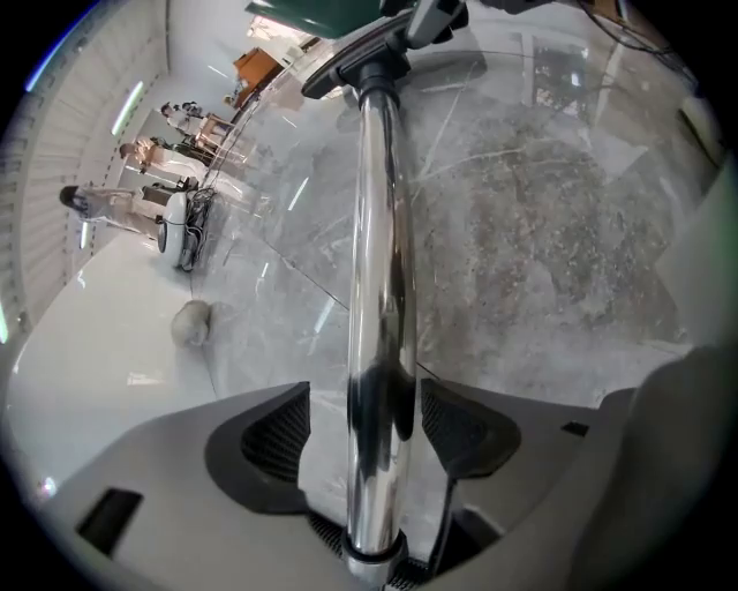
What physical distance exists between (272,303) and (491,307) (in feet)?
0.730

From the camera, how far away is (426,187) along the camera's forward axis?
12.0 centimetres

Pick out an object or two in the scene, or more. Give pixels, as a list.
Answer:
- wand (375, 230)

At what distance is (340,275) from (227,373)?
32.6 cm

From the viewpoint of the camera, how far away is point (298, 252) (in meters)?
0.188

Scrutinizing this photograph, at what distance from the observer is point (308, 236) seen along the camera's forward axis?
0.595 feet

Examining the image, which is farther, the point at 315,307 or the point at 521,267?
the point at 315,307

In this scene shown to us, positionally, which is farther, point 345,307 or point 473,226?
point 345,307

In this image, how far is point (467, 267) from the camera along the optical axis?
10.1 cm

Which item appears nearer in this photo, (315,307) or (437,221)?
(437,221)

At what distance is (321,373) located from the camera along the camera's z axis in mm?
152

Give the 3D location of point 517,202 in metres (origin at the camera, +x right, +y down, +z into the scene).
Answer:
(0.098, -0.063, 0.085)

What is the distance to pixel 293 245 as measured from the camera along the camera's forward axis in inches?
7.63

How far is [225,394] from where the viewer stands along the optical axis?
0.281m

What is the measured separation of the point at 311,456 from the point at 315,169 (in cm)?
35.1

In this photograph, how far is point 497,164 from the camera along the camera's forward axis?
0.299 feet

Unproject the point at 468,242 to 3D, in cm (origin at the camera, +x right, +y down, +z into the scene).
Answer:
(6.6, -3.6, 10.2)

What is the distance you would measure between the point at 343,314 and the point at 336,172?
162mm
